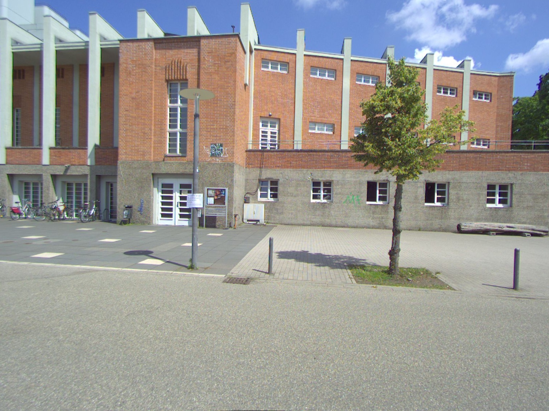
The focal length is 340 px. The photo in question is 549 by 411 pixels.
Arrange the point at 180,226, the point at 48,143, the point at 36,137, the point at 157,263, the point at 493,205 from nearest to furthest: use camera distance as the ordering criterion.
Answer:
the point at 157,263, the point at 180,226, the point at 493,205, the point at 48,143, the point at 36,137

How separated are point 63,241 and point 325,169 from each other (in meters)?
13.0

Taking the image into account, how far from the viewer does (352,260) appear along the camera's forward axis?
9.08 m

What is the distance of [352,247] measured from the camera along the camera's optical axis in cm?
1121

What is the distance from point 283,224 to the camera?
57.7ft

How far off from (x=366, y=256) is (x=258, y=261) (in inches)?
131

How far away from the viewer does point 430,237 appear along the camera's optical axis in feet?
47.8

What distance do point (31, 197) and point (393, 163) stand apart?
77.3 feet

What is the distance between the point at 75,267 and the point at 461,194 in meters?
17.9

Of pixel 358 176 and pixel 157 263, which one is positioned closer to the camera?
pixel 157 263

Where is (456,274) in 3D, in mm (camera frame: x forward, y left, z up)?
(7786, -4046, -1495)

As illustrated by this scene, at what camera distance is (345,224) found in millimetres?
18638

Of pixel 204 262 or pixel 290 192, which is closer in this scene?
pixel 204 262

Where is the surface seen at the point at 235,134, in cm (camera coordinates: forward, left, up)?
(1676, 197, 341)

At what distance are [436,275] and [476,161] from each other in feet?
42.1

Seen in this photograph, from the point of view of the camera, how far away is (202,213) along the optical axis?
15803mm

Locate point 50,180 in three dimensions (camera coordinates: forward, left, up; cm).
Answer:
(1950, 1343, 146)

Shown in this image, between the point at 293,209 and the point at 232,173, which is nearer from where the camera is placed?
the point at 232,173

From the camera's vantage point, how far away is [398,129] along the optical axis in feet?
24.9

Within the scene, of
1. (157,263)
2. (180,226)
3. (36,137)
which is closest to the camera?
(157,263)

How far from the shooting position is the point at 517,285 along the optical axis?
6.99 m

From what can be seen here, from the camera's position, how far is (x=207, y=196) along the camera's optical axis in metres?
15.8

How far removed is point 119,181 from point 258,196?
7.44 metres
